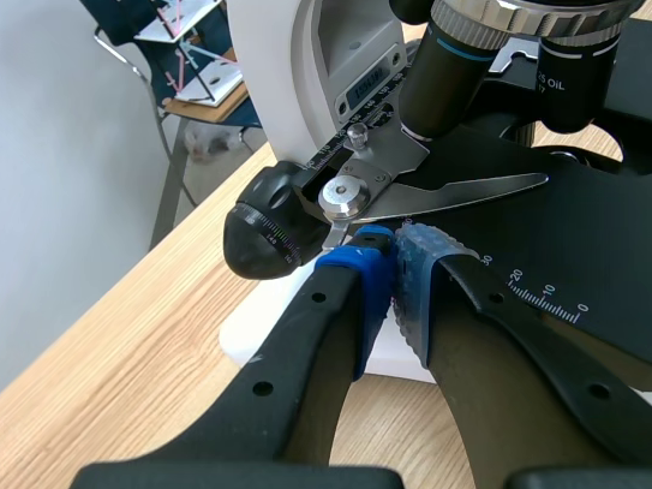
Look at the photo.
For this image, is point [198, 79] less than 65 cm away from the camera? No
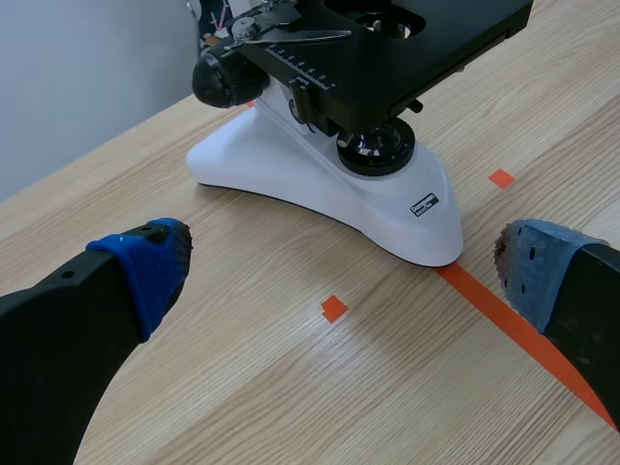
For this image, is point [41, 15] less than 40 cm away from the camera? No
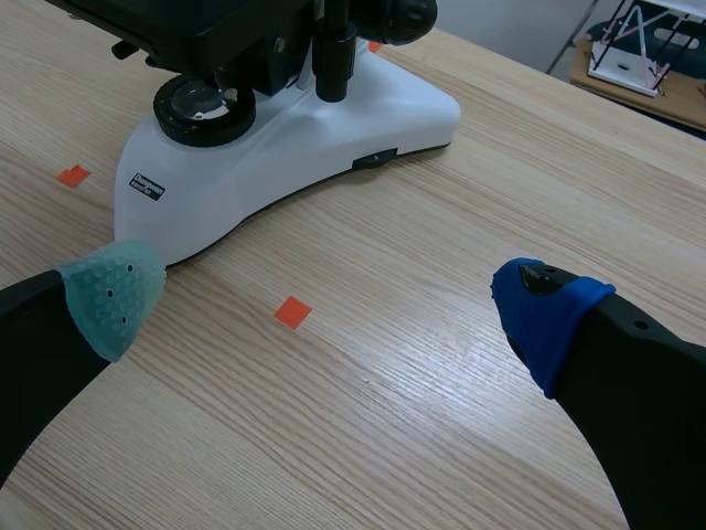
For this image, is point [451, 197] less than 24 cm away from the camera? No
